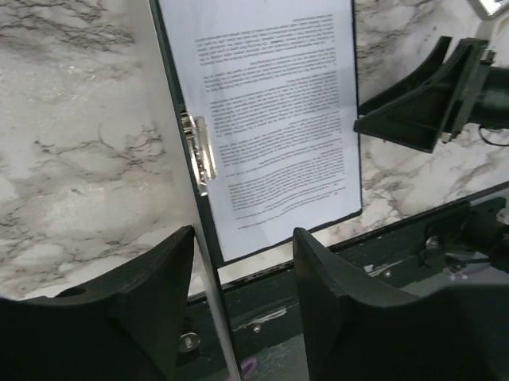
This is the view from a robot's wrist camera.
What's the straight-line gap from fingertip to the files?
About 23.9cm.
